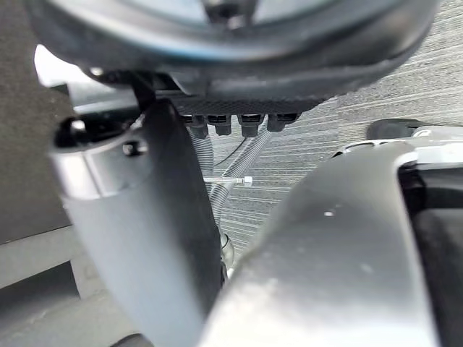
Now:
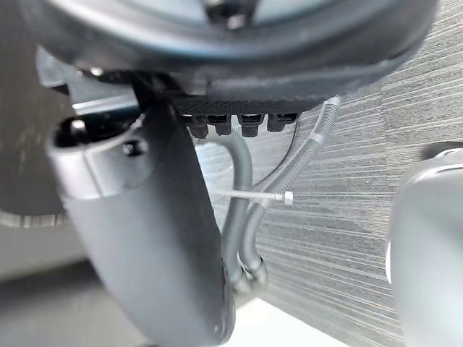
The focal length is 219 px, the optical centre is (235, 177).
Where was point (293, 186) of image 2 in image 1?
[256, 163]
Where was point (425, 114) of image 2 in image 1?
[372, 93]
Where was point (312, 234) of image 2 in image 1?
[274, 206]
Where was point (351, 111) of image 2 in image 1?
hidden
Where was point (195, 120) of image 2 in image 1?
on the gripper
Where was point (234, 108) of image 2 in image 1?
on the gripper
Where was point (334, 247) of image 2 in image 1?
hidden
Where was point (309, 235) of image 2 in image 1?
[271, 207]
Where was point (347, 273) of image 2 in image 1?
hidden
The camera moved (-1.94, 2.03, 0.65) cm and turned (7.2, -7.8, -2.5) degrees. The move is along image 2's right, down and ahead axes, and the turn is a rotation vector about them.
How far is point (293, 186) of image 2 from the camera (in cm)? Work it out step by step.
Match in image 1: (256, 163)
Lens distortion: small
Without the rotation = (256, 163) rotated by (-7.2, 7.8, 2.5) degrees = (287, 192)
Disparity in x = 287 - 293 = -6 px, too small to triangulate
Estimated depth ≈ 77.4 cm
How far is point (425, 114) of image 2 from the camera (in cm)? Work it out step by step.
Match in image 1: (372, 93)
Lens distortion: small
Without the rotation = (372, 93) rotated by (-7.2, 7.8, 2.5) degrees = (414, 123)
Disparity in x = 414 - 425 = -11 px
Pixels from centre = 414 - 235 = 179 px
Depth = (focal length · move right - pixels from centre · move ahead) / disparity = (219 · (-1.94) - 179 · 0.65) / (-11) = (-424.86 - 116.35) / (-11) = -541.21 / (-11) = 49.2 cm
